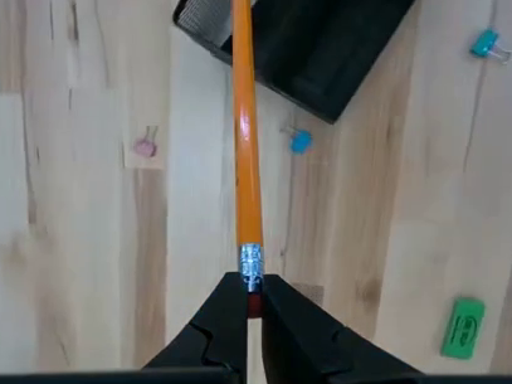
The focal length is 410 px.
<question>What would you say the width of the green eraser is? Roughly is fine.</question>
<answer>around 22 mm</answer>
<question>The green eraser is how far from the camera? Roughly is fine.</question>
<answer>around 301 mm</answer>
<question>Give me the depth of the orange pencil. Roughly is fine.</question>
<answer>around 126 mm</answer>
